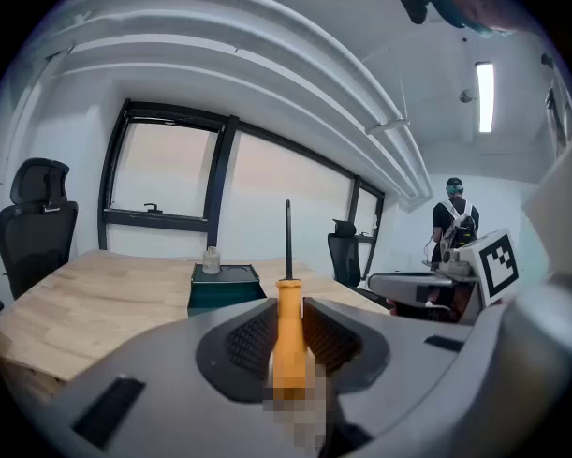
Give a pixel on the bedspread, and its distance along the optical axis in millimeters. No bedspread in view, so I can't say.
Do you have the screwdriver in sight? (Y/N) Y
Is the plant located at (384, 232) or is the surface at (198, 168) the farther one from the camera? I can't find the plant in this picture.
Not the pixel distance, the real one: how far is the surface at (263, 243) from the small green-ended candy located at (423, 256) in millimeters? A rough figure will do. There isn't a small green-ended candy in this view.
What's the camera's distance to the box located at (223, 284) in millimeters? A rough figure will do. 437mm from the camera.
